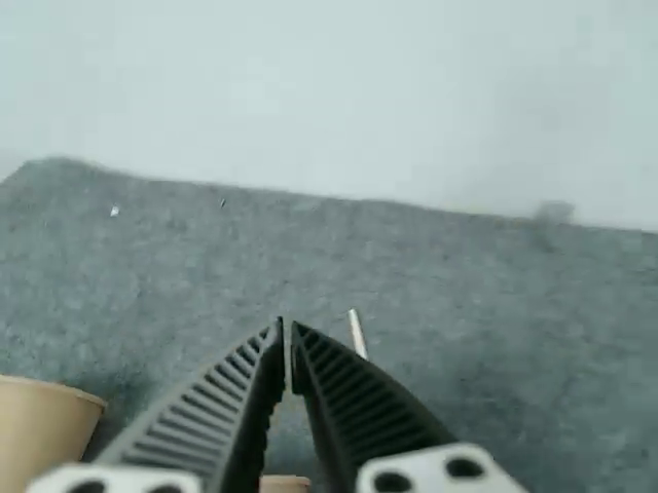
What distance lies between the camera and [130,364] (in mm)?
309

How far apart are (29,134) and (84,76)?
0.108m

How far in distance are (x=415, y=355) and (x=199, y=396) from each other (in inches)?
8.91

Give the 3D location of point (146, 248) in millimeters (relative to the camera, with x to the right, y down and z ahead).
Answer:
(-143, 0, 368)

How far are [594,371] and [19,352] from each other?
37.6 cm

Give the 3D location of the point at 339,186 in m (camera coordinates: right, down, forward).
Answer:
(0.011, -0.054, 0.402)

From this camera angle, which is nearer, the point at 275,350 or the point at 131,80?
the point at 275,350

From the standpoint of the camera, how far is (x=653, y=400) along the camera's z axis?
0.269 m

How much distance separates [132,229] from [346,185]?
182 millimetres

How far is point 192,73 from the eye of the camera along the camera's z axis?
13.25 inches

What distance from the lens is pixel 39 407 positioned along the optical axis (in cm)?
24.4

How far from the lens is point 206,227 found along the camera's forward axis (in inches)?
14.86

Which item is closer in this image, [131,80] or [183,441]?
[183,441]

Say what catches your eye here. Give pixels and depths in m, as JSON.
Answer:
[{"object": "loose cup", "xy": [42, 431], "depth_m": 0.241}]

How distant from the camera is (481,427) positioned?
0.269 metres

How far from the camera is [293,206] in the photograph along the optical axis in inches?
15.13

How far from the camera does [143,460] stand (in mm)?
77

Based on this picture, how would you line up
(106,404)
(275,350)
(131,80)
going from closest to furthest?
(275,350) < (106,404) < (131,80)
